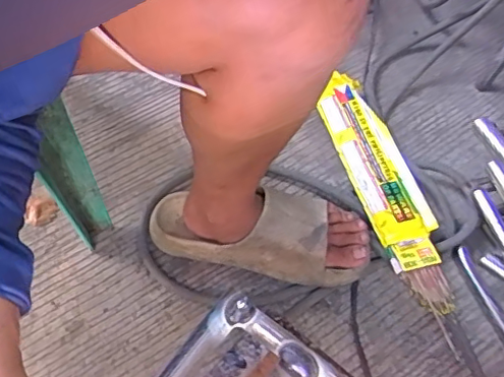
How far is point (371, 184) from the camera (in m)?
0.806
